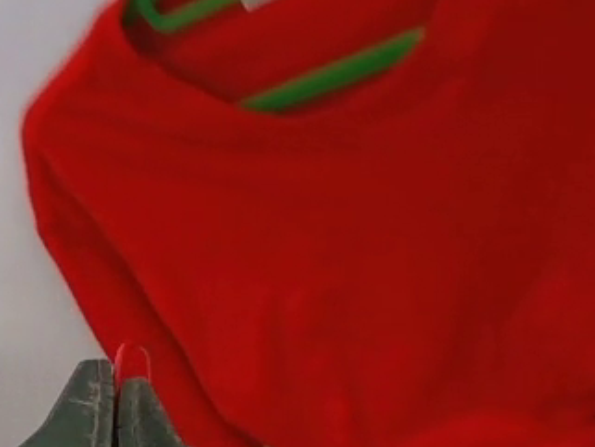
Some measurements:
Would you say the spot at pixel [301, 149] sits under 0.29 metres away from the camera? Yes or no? No.
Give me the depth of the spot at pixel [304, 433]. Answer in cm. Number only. 56.8
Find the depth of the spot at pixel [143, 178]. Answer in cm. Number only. 47.2
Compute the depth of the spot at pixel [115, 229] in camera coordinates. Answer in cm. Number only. 49.4
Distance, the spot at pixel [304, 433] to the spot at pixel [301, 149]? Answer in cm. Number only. 22.2
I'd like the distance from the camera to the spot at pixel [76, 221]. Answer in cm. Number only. 49.7
